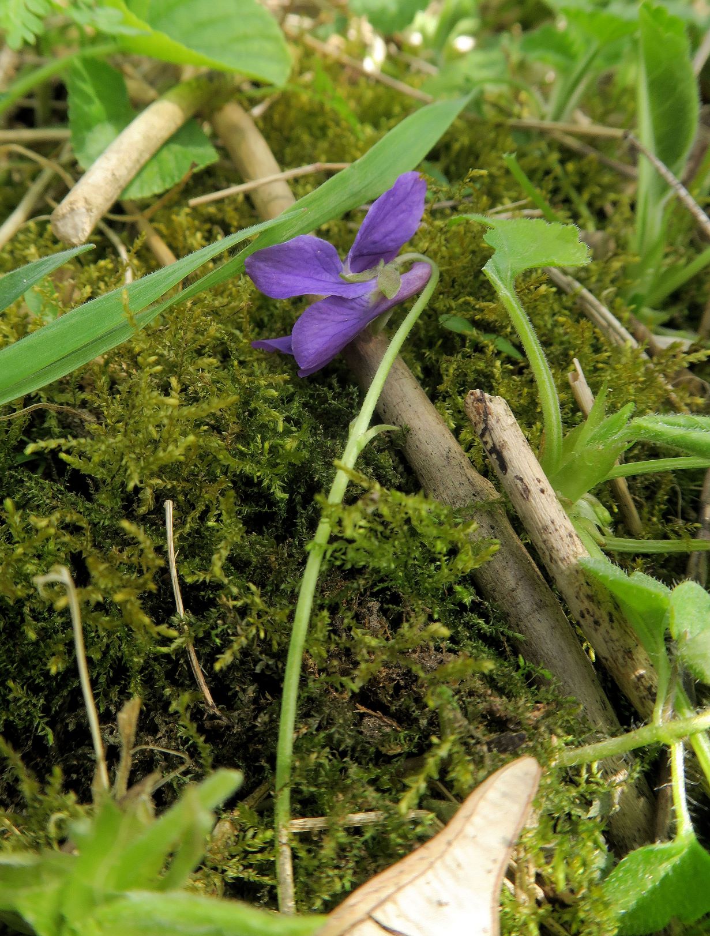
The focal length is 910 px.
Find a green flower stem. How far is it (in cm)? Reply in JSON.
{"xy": [312, 581], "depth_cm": 8.6}
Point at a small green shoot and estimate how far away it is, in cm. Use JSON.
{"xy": [503, 276], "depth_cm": 9.9}
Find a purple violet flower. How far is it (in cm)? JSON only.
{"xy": [340, 279], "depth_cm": 10.1}
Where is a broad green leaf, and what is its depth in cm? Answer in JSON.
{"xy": [113, 115], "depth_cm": 12.9}
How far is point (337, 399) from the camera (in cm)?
10.6
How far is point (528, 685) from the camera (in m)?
0.092
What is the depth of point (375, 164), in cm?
10.9
